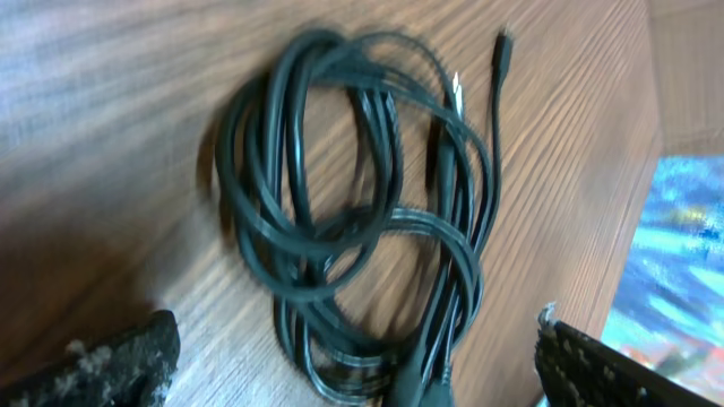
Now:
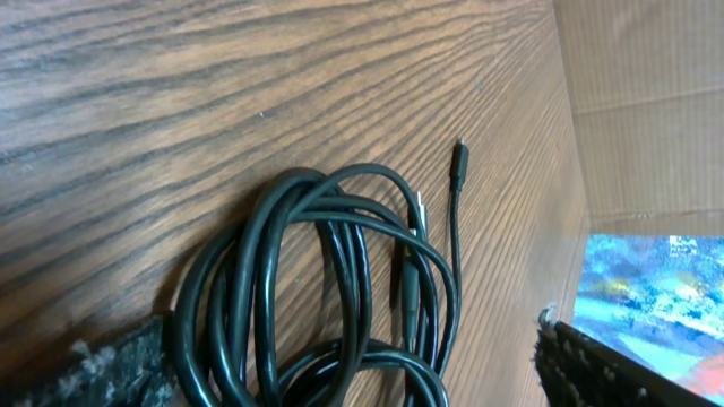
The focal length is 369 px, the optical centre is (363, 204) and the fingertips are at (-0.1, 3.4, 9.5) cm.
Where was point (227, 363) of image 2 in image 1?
[263, 185]
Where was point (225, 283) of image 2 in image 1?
[257, 118]
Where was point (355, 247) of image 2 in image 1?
[386, 116]
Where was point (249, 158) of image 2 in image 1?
[278, 26]
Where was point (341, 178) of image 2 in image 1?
[364, 43]
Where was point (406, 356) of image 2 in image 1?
[438, 225]
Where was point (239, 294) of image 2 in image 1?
[269, 127]
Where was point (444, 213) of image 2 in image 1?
[484, 107]
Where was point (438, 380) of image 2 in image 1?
[472, 254]
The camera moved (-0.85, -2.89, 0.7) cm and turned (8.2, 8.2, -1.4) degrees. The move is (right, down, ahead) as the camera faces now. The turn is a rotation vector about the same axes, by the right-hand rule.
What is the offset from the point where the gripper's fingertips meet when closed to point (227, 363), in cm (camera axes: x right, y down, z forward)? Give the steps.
Match in image 1: (263, 185)
Lens distortion: small
Without the rotation = (263, 185) rotated by (-8.2, -8.2, 1.4) degrees = (203, 235)
Parallax in y = 235 - 363 = -128 px
Pixels from centre = 235 - 204 = 31 px
Depth = (focal length · move down - pixels from centre · move ahead) / parallax = (369 · (-2.89) - 31 · 0.7) / (-128) = (-1066.41 - 21.7) / (-128) = -1088.11 / (-128) = 8.5 cm
Right of the camera = (x - centre x) · depth / focal length = (227 - 363) · 8.5 / 369 = -3.1 cm
Down from the camera = (y - centre y) · depth / focal length = (363 - 204) · 8.5 / 369 = 3.7 cm
Offset = (right, down, depth) - fingertips = (-3.1, 3.7, 8.5) - (-0.1, 3.4, 9.5) = (-3.0, 0.3, -1.0) cm
Would closing now pinch that exact spot? maybe
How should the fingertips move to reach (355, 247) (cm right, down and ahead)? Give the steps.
Match in image 1: (386, 116)
Lens distortion: small
Without the rotation = (386, 116) rotated by (-8.2, -8.2, 1.4) degrees = (335, 170)
Parallax in y = 170 - 247 = -77 px
Pixels from centre = 170 - 204 = -34 px
Depth = (focal length · move down - pixels from centre · move ahead) / parallax = (369 · (-2.89) - (-34) · 0.7) / (-77) = (-1066.41 - (-23.8)) / (-77) = -1042.61 / (-77) = 13.5 cm
Right of the camera = (x - centre x) · depth / focal length = (355 - 363) · 13.5 / 369 = -0.3 cm
Down from the camera = (y - centre y) · depth / focal length = (247 - 204) · 13.5 / 369 = 1.6 cm
Offset = (right, down, depth) - fingertips = (-0.3, 1.6, 13.5) - (-0.1, 3.4, 9.5) = (-0.2, -1.8, 4.0) cm
Would closing now pinch that exact spot? no
